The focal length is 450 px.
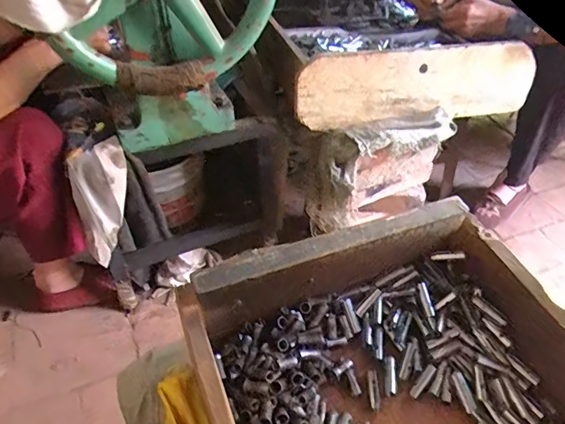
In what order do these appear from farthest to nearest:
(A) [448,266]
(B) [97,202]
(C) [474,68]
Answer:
(C) [474,68]
(B) [97,202]
(A) [448,266]

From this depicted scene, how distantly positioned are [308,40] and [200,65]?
0.43 m

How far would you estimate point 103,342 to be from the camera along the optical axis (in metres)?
0.96

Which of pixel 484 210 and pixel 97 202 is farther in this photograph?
pixel 484 210

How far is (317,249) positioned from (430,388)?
18.0 cm

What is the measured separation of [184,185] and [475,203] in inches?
35.47

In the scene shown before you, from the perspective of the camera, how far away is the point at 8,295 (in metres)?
1.00

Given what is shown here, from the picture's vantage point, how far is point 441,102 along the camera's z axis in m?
0.93

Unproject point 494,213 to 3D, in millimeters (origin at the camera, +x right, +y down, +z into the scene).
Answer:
(583, 3, 1228)

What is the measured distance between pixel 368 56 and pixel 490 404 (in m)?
0.63

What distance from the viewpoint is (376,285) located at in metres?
0.50

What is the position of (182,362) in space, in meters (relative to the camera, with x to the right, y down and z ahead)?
(-0.108, 0.163, 0.483)

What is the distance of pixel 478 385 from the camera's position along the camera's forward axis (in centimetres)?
43.5

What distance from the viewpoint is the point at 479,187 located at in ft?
4.60

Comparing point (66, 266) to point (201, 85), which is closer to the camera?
point (201, 85)

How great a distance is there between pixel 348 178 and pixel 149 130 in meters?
0.39

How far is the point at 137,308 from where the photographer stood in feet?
3.39

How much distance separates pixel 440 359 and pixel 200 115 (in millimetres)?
570

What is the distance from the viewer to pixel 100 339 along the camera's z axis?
96.5 centimetres

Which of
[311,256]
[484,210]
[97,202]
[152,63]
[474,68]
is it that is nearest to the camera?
[311,256]

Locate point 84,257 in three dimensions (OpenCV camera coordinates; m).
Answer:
(-0.415, 0.095, 0.934)

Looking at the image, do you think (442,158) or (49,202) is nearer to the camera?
(49,202)

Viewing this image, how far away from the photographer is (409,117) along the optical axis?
0.91 metres
